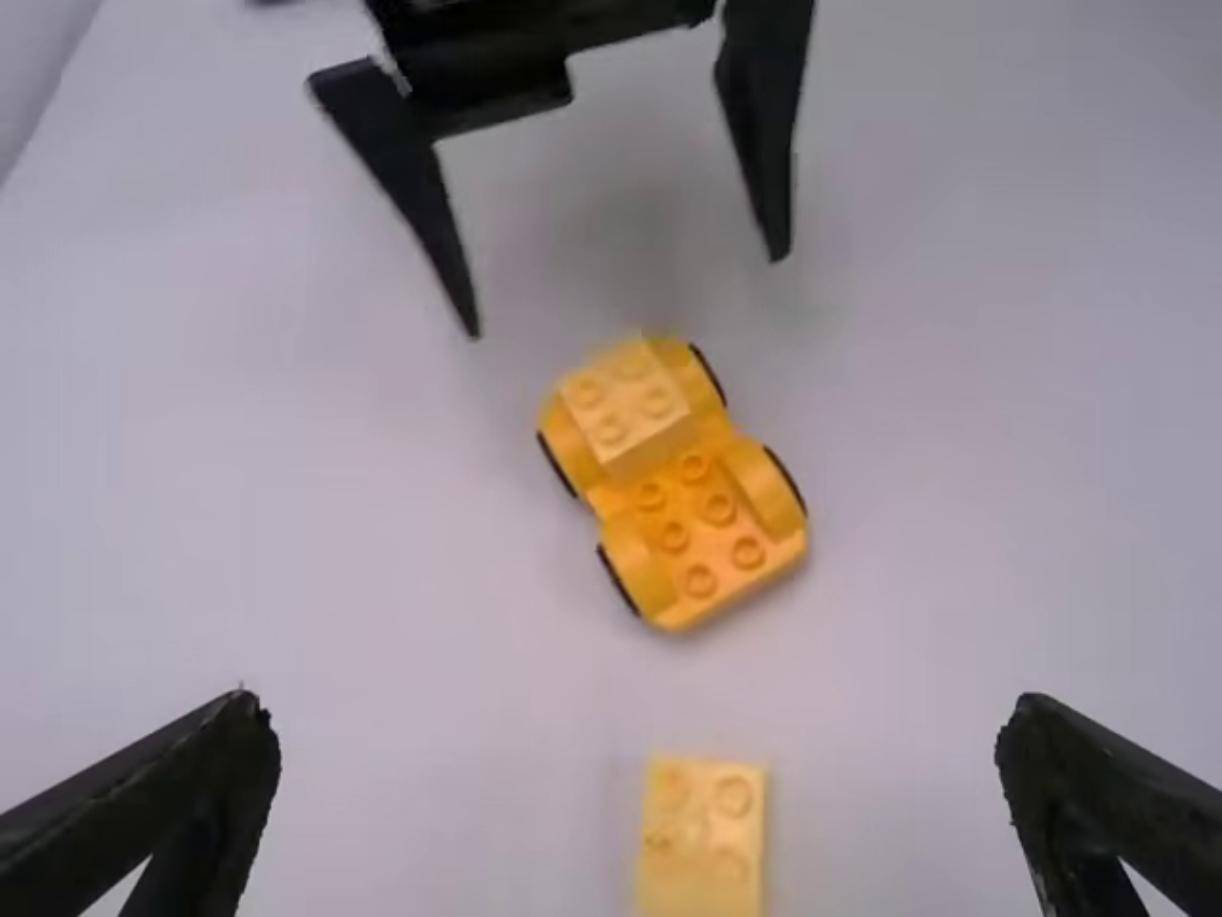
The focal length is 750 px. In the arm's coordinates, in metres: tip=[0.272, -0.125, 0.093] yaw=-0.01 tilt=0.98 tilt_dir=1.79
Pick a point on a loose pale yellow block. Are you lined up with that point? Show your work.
Loose pale yellow block: at (701, 841)
Where the gripper would land if lowered straight down: (786, 801)
Error right in the picture ~ -0.020 m
Error up in the picture ~ -0.010 m
Picture right, in the arm's axes = (cos(yaw), sin(yaw)) = (cos(-0.01), sin(-0.01)) = (1.000, -0.010)
Picture up, in the arm's axes = (-sin(yaw), cos(yaw)) = (0.010, 1.000)
Move = error right * picture right + error up * picture up = -0.020 * (1.000, -0.010) + (-0.010) * (0.010, 1.000) = (-0.020, -0.010) m
Target = tip + move = (0.272, -0.125) + (-0.020, -0.010) = (0.252, -0.135) m
Length of the move = sqrt((-0.020)**2 + (-0.010)**2) = 0.022 m
Lined up (within 0.02 m)? 0.022 >= 0.02, so no
